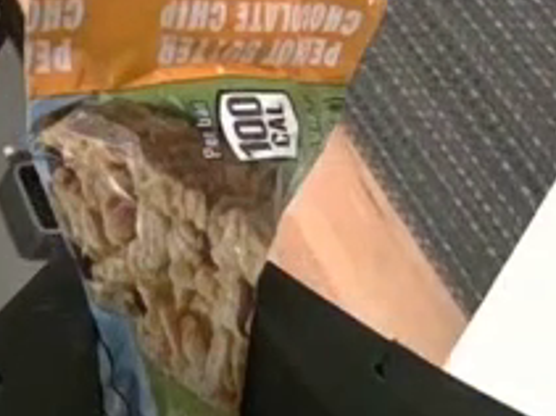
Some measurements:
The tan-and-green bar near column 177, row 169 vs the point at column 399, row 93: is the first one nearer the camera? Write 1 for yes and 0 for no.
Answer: 1
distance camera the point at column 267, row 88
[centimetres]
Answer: 9.5 centimetres
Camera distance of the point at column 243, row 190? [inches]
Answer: 3.5 inches
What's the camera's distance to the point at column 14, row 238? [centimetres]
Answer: 42.6 centimetres
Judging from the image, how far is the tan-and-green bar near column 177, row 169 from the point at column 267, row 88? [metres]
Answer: 0.016 metres
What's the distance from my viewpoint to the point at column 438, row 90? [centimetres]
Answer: 33.1 centimetres
